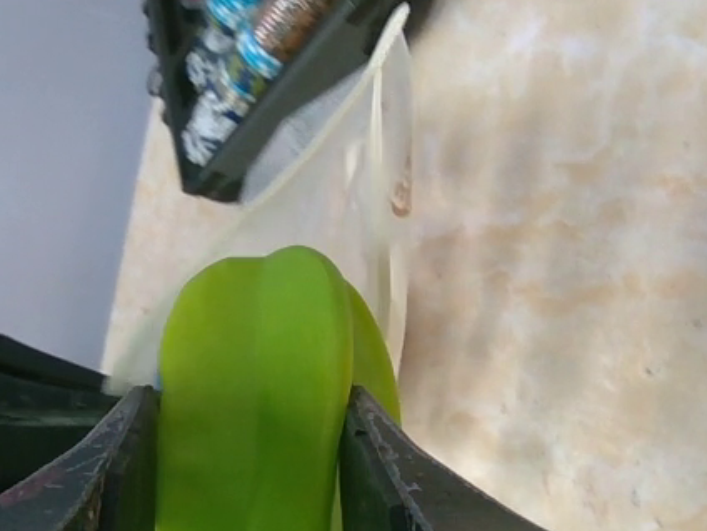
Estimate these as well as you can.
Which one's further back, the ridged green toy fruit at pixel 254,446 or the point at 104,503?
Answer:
ridged green toy fruit at pixel 254,446
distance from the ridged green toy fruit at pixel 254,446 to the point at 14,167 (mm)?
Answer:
618
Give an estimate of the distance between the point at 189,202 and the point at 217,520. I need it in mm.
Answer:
488
